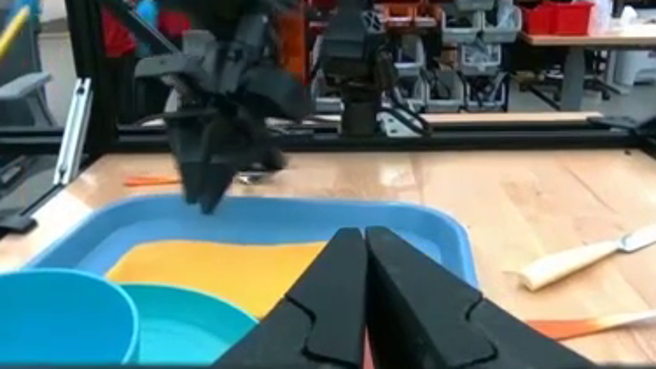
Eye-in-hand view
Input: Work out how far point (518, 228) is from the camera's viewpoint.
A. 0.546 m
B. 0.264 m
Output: A
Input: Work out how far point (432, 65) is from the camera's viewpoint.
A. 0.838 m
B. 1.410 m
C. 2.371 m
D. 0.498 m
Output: C
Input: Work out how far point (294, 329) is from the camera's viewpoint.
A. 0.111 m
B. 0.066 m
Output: B
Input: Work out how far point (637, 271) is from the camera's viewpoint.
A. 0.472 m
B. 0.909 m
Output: A
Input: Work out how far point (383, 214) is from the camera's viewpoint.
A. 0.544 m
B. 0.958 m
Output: A
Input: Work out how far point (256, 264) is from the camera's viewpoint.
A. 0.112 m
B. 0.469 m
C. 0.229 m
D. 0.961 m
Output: B
